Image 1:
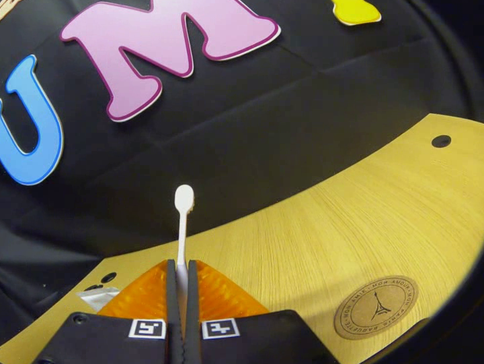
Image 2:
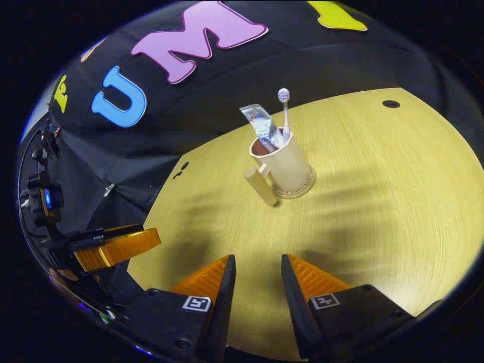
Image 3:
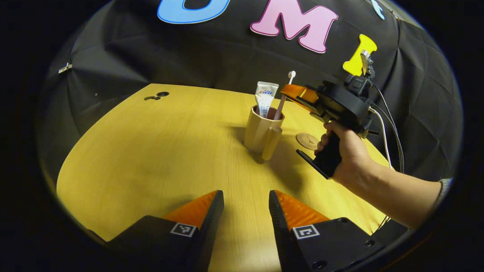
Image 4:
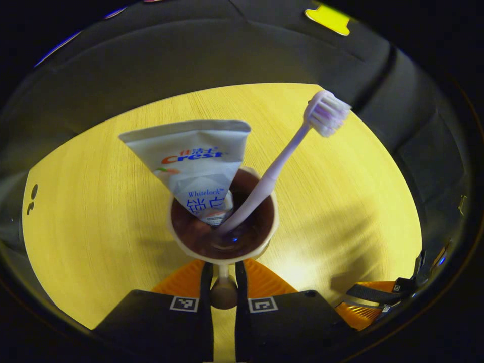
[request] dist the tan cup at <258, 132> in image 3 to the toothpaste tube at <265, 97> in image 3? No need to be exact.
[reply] 8 cm
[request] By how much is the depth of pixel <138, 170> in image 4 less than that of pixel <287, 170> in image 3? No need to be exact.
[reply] 9 cm
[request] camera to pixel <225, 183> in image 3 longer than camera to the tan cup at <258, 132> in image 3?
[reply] no
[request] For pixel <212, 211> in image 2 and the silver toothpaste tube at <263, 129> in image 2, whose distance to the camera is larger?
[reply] pixel <212, 211> in image 2
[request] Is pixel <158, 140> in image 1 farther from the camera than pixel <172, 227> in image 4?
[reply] yes
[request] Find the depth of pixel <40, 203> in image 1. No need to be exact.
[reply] 38 cm
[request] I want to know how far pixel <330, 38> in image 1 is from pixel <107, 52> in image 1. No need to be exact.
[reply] 42 cm
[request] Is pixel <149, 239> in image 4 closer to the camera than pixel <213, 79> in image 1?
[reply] yes
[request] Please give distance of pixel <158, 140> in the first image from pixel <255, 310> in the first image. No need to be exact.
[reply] 35 cm
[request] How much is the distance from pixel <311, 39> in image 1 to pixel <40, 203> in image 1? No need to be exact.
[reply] 77 cm
